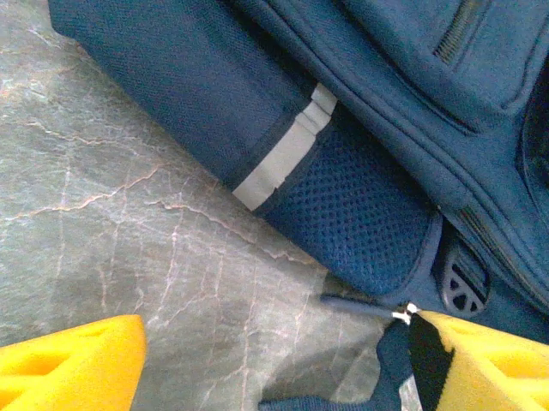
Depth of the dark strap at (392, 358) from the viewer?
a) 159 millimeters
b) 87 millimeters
a
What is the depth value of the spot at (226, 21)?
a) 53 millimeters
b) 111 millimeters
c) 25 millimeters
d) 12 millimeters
b
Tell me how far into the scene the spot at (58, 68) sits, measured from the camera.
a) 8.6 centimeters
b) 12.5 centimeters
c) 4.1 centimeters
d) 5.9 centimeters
b
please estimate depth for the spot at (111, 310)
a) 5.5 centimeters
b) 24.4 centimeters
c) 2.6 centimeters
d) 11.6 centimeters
d
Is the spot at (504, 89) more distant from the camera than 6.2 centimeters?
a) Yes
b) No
a
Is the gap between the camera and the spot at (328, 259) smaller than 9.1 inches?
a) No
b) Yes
b
